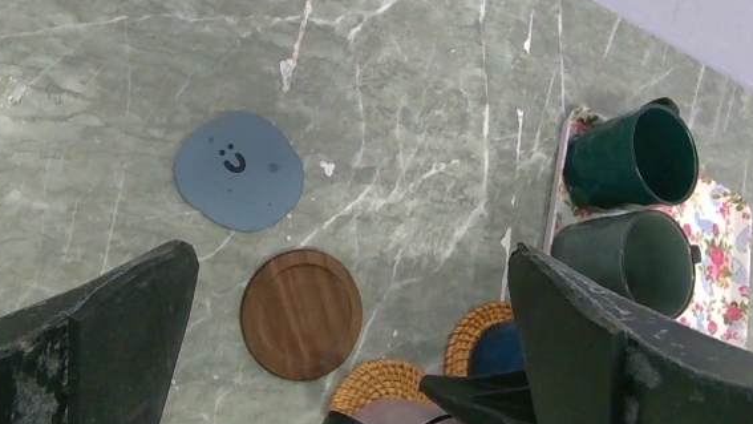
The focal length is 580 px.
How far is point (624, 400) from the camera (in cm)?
8.1
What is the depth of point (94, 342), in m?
0.10
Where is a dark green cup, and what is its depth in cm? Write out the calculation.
Position in the image: (632, 157)
Edges: (570, 193), (694, 140)
Apparent size = sqrt((694 - 570)^2 + (193 - 140)^2) = 135 px
Actual size: about 11.6 cm
Depth = focal length * actual size / apparent size = 580 * 11.6 / 135 = 49.8 cm
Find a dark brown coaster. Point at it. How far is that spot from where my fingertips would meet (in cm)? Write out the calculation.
Where the fingertips would meet: pixel (348, 251), depth: about 14.9 cm
Dark brown coaster: pixel (300, 303), depth: about 40.2 cm
Forward = object depth - fingertip depth = 40.2 - 14.9 = 25.3 cm
Right of the fingertips: about -4.4 cm
Down from the fingertips: about 6.6 cm
Straight-line distance = sqrt(forward^2 + right^2 + down^2) = sqrt(25.3^2 + (-4.4)^2 + 6.6^2) = 26.5 cm
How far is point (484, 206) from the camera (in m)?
0.50
